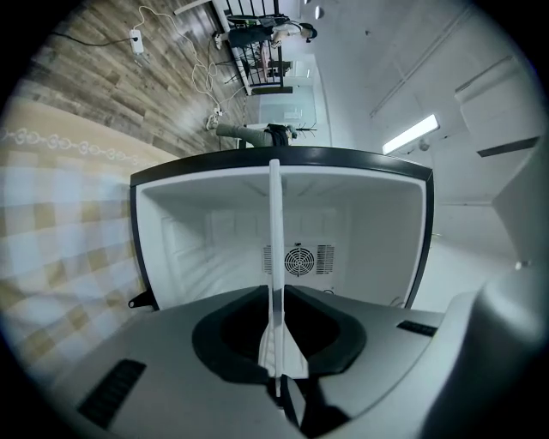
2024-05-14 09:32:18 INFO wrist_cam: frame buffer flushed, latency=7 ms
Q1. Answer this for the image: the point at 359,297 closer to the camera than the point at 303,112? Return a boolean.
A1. True

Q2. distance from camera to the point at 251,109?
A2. Approx. 2.75 meters

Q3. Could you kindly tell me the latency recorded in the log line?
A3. 7 ms

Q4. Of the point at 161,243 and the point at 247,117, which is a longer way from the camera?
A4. The point at 247,117

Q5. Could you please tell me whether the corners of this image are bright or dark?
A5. The corners are dark, with a rounded black border around the view.

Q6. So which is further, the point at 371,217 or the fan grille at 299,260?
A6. The fan grille at 299,260

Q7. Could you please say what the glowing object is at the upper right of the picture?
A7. It is a long, bright white ceiling light.

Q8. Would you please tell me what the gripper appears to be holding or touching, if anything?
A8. A thin white panel or flap

